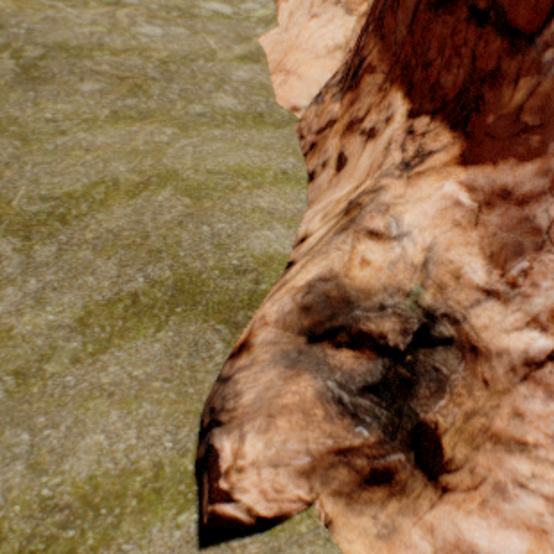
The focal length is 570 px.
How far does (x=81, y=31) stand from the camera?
1672 centimetres

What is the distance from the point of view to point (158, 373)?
9.29 m

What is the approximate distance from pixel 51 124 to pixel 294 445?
10128 mm

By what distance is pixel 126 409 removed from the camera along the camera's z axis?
29.0 ft

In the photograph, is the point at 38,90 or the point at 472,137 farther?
the point at 38,90

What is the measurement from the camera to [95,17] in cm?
1739

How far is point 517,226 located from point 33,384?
7377mm

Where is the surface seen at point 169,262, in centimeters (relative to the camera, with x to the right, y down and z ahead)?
(-176, -27, 1041)

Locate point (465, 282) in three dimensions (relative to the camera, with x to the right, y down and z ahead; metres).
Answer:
(2.54, 0.07, 7.35)

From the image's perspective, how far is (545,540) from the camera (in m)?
5.39

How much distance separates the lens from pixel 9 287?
10.9 meters

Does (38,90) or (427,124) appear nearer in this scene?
(427,124)

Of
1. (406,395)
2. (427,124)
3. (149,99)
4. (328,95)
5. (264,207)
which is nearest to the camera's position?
(406,395)

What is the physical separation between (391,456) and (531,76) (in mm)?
5367

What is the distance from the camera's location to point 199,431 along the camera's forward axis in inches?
334

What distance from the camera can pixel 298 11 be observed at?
17084 mm

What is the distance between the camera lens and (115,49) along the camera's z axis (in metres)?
16.1

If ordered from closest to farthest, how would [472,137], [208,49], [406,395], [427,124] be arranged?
[406,395] → [472,137] → [427,124] → [208,49]

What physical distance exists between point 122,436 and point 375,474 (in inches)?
140

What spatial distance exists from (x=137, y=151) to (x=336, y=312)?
686 cm

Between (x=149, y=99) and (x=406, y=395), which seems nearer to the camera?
(x=406, y=395)

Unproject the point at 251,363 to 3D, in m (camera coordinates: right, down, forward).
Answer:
(-0.28, 1.19, 8.32)

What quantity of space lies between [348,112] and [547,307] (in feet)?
22.0
